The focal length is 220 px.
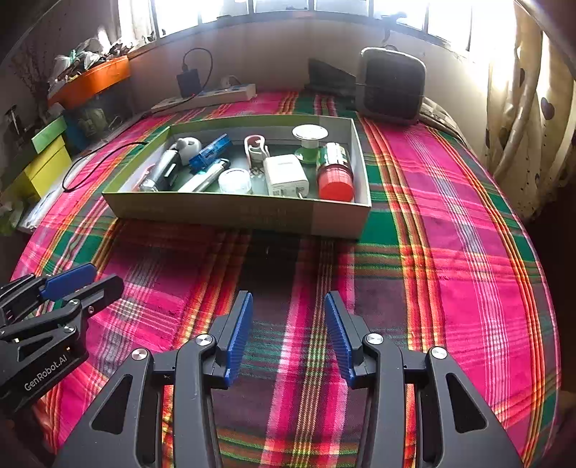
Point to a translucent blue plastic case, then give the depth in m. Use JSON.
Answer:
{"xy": [211, 151], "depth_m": 0.212}

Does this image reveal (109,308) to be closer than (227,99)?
Yes

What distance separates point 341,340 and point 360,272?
0.070 m

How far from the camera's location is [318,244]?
0.158 metres

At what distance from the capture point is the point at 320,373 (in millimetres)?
105

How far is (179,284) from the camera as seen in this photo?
0.141 m

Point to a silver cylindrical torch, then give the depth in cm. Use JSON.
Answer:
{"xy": [158, 173], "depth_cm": 18.3}

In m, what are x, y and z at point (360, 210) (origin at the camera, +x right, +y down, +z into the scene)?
(0.047, -0.020, 0.136)

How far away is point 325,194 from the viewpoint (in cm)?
16.5

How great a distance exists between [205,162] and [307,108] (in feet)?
0.782

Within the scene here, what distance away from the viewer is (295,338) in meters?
0.118

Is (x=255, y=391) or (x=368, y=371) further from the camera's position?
(x=255, y=391)

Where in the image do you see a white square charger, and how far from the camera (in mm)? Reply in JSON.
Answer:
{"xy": [286, 175], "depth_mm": 173}

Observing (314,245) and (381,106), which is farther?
(381,106)

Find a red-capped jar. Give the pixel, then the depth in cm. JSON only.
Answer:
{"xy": [336, 173], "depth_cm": 16.2}

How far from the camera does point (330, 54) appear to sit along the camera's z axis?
367 mm

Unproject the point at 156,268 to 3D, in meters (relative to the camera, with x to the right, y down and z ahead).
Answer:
(-0.101, 0.021, 0.149)

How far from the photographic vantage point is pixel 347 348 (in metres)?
0.072

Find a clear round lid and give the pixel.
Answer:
(235,181)

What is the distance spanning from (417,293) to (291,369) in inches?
3.77

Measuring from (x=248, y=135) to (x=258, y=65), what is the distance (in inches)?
13.30

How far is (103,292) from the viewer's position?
10.7 centimetres
